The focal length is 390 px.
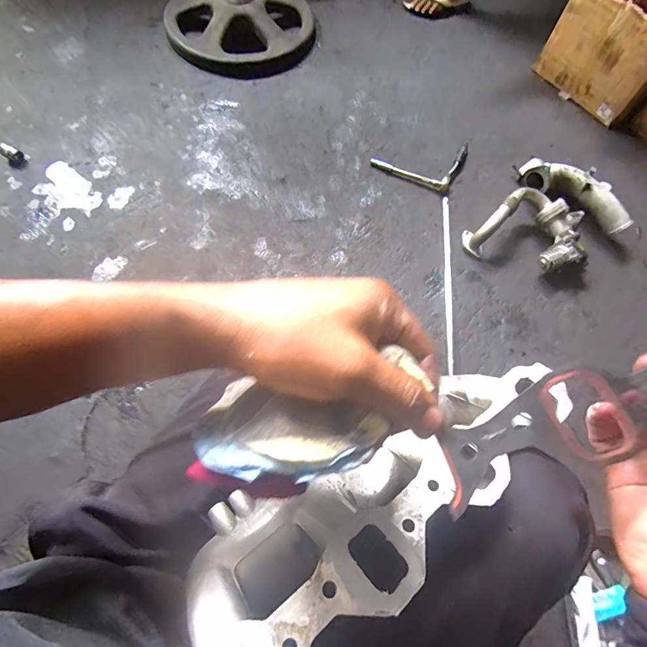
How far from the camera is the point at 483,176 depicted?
1098 mm

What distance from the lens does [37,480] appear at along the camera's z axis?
73.0 cm

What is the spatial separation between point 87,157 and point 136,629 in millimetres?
1158

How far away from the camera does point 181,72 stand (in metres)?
1.217

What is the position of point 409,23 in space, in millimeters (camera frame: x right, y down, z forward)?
(306, -1069, 1388)

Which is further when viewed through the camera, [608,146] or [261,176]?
[608,146]

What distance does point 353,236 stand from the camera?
99.7 centimetres

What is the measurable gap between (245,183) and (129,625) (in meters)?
0.970

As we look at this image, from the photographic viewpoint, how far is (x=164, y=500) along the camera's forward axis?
363mm

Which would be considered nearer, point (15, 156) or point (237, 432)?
point (237, 432)

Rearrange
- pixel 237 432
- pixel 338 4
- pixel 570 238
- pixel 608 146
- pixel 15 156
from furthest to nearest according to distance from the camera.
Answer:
pixel 338 4 → pixel 608 146 → pixel 15 156 → pixel 570 238 → pixel 237 432

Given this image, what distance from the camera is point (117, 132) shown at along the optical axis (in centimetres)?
113.6

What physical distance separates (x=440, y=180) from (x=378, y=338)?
98.2cm

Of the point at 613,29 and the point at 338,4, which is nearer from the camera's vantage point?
the point at 613,29

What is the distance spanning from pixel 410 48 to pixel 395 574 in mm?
1573

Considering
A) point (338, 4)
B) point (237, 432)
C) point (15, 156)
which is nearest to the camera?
point (237, 432)

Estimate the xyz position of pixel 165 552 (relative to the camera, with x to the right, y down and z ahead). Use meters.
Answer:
(-0.144, 0.207, 0.353)

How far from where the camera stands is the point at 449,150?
115.5cm

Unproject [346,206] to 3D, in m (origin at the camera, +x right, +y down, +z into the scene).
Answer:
(0.060, -0.308, 1.030)

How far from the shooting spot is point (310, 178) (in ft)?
3.473

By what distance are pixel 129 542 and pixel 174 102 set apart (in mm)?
1231

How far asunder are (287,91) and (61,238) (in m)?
0.777

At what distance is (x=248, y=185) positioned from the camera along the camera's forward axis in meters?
1.042
